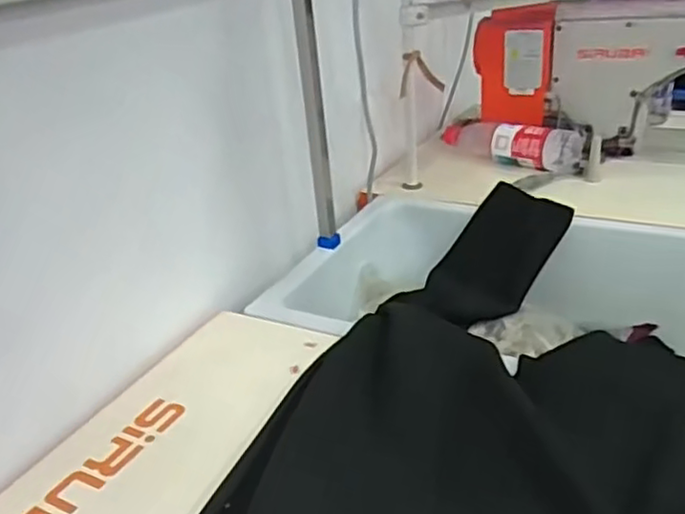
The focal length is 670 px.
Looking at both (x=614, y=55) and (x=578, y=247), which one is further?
(x=614, y=55)

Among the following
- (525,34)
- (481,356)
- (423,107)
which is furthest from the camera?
(423,107)

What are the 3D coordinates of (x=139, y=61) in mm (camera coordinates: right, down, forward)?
(-193, -185, 630)

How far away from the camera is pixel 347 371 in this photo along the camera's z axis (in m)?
0.586

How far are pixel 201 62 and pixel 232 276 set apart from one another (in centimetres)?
25.1

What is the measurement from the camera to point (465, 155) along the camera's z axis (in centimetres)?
110.6

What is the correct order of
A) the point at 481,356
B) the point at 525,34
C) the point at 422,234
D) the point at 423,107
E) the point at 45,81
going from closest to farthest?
the point at 45,81 < the point at 481,356 < the point at 422,234 < the point at 525,34 < the point at 423,107

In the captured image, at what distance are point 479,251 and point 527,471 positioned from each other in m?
0.431

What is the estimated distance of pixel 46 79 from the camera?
537 mm

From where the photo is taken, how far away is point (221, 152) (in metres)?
0.754

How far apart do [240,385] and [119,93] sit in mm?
295

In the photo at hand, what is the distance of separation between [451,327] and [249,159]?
0.317 m

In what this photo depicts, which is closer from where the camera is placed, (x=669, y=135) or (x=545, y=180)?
(x=545, y=180)

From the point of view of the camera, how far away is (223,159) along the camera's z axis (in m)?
0.758

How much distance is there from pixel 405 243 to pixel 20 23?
0.567 m

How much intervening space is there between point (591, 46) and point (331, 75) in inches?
16.03

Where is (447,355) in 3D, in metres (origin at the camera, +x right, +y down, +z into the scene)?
(0.094, 0.089, 0.607)

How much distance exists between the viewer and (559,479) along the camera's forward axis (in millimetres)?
452

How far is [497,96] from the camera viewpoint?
42.63 inches

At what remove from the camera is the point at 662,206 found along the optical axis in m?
0.923

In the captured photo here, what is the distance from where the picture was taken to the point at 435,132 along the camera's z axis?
1.292 metres

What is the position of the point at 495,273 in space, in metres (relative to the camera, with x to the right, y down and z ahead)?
(0.190, 0.021, 0.840)

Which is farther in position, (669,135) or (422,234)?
(669,135)
